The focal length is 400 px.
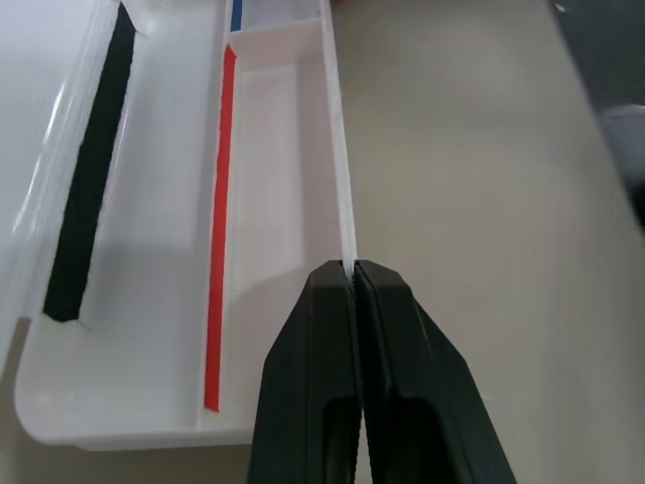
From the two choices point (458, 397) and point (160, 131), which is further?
point (160, 131)

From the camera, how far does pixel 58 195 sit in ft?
0.37

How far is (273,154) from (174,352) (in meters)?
0.07

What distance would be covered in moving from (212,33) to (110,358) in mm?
125

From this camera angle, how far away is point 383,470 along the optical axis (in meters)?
0.07

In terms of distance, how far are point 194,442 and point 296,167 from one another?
0.09 metres

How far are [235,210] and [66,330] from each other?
0.06 m

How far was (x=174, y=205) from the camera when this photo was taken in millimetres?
127

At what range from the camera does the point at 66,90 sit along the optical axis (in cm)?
12.3

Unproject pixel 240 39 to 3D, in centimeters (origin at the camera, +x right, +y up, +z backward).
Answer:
(-3.1, 7.9, -15.2)

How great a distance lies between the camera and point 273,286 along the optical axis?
11.8 cm

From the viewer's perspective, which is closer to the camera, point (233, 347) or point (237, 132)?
point (233, 347)

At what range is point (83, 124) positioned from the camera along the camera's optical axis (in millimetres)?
124

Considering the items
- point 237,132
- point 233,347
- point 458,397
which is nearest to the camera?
point 458,397

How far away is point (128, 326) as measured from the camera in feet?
0.37

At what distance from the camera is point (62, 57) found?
126 mm

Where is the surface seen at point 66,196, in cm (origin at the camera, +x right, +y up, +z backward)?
(-7.4, 1.4, -11.5)

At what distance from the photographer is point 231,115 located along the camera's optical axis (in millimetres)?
147

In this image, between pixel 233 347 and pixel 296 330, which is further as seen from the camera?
pixel 233 347

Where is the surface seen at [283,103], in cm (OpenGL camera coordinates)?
(-1.4, 5.3, -15.1)

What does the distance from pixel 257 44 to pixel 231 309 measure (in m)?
0.10

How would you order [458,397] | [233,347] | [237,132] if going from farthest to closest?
[237,132] > [233,347] > [458,397]

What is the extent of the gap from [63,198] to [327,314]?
9.1 centimetres
